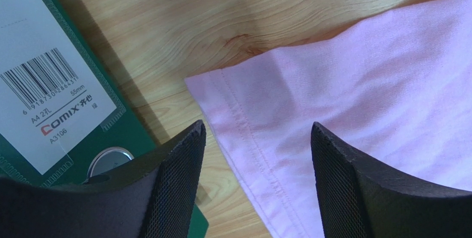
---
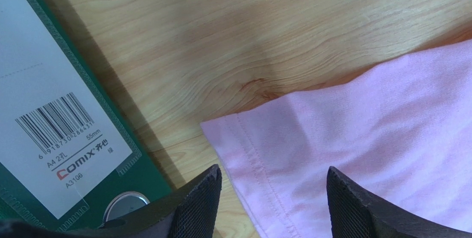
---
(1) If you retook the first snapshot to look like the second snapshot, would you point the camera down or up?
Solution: Up
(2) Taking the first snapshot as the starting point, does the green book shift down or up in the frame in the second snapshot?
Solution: Down
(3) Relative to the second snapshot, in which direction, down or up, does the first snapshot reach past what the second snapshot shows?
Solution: Down
